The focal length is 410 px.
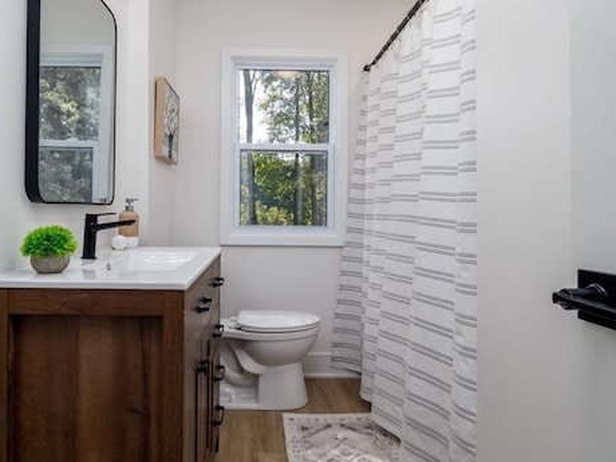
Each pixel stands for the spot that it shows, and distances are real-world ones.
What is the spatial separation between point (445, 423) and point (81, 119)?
173 centimetres

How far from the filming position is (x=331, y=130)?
9.19 feet

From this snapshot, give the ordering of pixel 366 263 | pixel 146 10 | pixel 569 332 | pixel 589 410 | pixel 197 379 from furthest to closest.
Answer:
pixel 366 263 → pixel 146 10 → pixel 197 379 → pixel 569 332 → pixel 589 410

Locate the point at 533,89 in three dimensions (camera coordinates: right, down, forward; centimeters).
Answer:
(50, -32, 96)

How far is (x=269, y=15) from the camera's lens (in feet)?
8.78

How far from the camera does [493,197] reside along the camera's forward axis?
1.14 m

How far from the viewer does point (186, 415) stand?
101cm

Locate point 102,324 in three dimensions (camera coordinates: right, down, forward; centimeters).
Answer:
(-50, 23, 94)

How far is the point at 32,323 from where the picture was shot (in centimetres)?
92

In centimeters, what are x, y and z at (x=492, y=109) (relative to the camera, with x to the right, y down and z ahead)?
(49, -33, 114)

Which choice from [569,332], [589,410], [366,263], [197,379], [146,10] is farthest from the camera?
[366,263]

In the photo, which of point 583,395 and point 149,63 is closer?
point 583,395

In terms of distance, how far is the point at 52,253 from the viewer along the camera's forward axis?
99 centimetres

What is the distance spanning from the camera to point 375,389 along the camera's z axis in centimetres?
216

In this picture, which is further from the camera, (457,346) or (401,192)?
(401,192)

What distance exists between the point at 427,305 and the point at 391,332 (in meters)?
0.42

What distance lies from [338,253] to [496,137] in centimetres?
172

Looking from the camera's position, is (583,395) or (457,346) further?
(457,346)

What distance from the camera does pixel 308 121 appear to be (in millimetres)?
2813

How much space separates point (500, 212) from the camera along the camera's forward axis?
3.65ft

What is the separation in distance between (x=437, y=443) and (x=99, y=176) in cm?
165

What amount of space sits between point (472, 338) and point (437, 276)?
303 millimetres

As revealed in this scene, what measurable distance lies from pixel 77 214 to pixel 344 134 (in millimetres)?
1816
